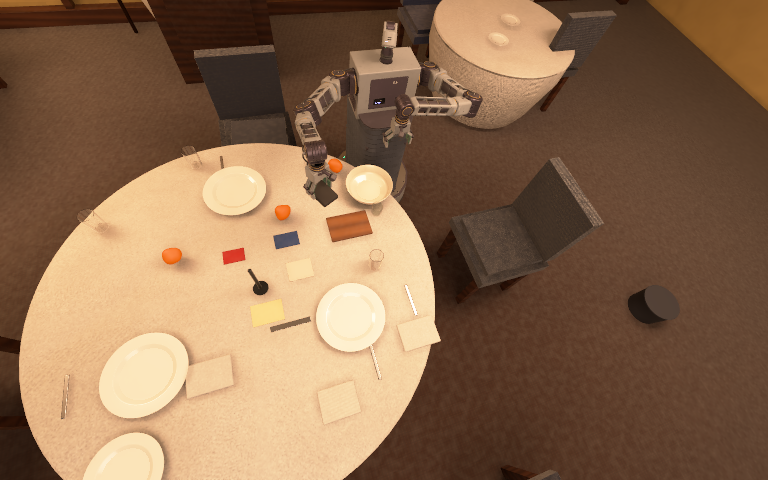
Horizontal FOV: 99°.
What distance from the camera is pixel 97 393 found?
4.217ft

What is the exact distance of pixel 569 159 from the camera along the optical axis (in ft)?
10.69

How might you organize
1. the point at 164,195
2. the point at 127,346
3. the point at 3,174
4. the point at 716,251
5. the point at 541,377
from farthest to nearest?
the point at 716,251
the point at 3,174
the point at 541,377
the point at 164,195
the point at 127,346

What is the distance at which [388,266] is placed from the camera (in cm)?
168.0

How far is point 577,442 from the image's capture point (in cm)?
209.6

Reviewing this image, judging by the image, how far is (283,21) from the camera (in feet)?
12.22

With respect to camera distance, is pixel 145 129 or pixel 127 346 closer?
pixel 127 346

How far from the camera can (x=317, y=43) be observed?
361.6 cm

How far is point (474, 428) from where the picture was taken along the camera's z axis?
6.767ft

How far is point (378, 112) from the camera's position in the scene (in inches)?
74.62

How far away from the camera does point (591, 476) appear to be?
2.02 meters

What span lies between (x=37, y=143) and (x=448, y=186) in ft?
10.99

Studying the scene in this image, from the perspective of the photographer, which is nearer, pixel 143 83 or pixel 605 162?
pixel 143 83

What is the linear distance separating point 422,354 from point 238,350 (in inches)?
31.69

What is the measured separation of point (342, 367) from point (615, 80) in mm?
4617

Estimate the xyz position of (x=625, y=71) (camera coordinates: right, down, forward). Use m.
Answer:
(2.987, -2.084, 4.083)

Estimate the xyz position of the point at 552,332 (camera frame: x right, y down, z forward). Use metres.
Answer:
(1.232, 0.676, 2.413)

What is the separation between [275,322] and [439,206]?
5.779ft

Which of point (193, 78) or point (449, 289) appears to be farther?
point (193, 78)

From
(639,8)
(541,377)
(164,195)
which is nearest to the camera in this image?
(164,195)

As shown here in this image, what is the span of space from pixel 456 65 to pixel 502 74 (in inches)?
14.93

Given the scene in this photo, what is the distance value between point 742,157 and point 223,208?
16.873 ft

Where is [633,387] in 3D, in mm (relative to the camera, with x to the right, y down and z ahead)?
(1738, 1027, 2299)
